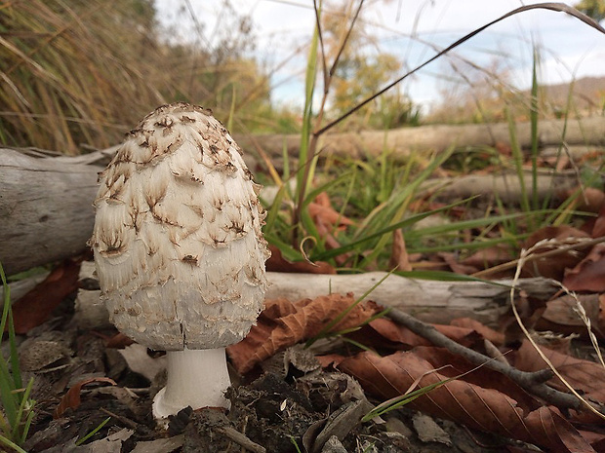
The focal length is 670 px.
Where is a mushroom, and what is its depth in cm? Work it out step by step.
Pixel: (181, 248)
Endpoints: (169, 105), (192, 406)
Apparent size = √((192 − 169)² + (406 − 105)²) = 302 px
Actual size ≈ 11.6 cm
Distance from the camera = focal length × actual size / apparent size = 670 × 11.6 / 302 = 25.7 cm
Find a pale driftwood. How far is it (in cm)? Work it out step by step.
Pixel: (359, 284)
Endpoints: (78, 296), (554, 292)
Apparent size = √((554 − 78)² + (296 − 292)²) = 476 px
Actual size ≈ 24.9 cm
Distance from the camera = focal length × actual size / apparent size = 670 × 24.9 / 476 = 35.0 cm
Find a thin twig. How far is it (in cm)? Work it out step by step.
Pixel: (488, 362)
Endpoints: (388, 314), (597, 411)
Apparent size = √((597 − 388)² + (411 − 314)²) = 230 px
Actual size ≈ 9.9 cm
Distance from the camera = focal length × actual size / apparent size = 670 × 9.9 / 230 = 28.8 cm
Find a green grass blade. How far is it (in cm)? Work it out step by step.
Pixel: (383, 231)
Endpoints: (313, 258), (467, 200)
Apparent size = √((467 − 313)² + (258 − 200)²) = 165 px
Actual size ≈ 8.8 cm
Distance from the camera = focal length × actual size / apparent size = 670 × 8.8 / 165 = 35.7 cm
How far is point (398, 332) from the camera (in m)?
0.33
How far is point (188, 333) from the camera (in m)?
0.26
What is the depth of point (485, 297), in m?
0.35
